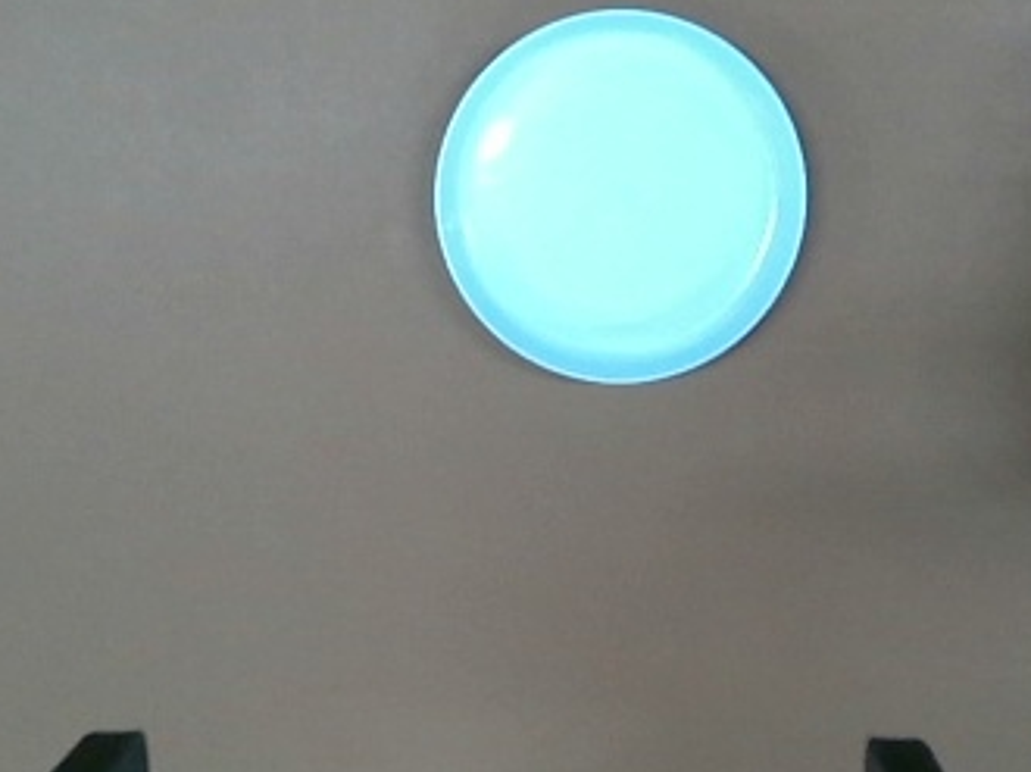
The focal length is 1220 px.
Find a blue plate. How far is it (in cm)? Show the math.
Location: (623, 176)
Opposite edges: (620, 10), (620, 382)
Apparent size = 382 − 10 = 372 px
Actual size ≈ 18.5 cm
Distance = focal length × actual size / apparent size = 1220 × 18.5 / 372 = 60.7 cm
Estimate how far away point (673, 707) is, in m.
0.656
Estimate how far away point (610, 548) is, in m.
0.646
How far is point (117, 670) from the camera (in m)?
0.662
